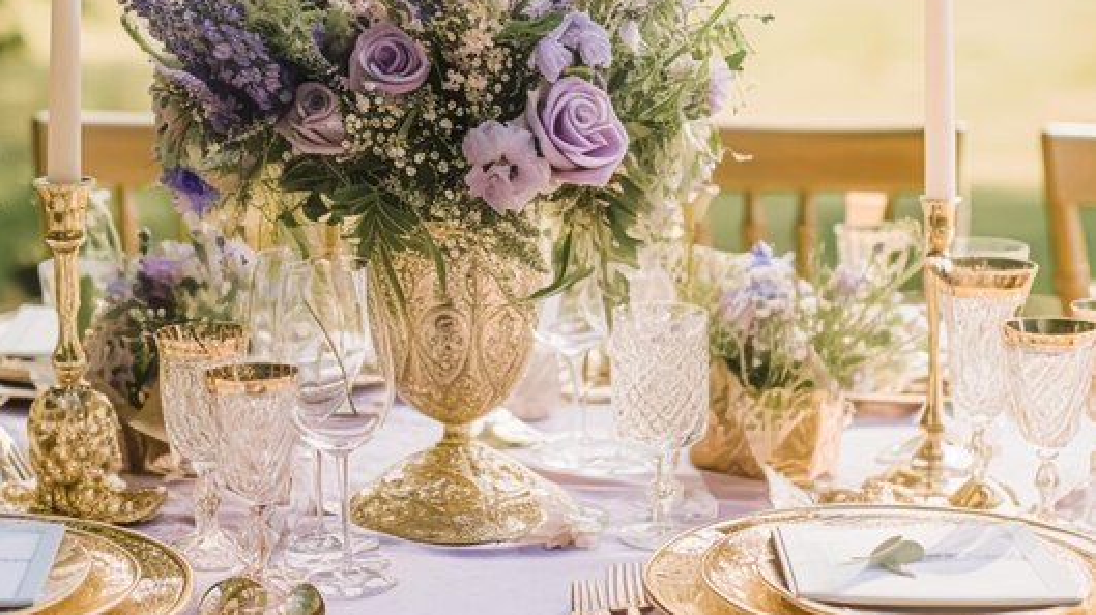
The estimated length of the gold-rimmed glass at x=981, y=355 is 0.16 meters.
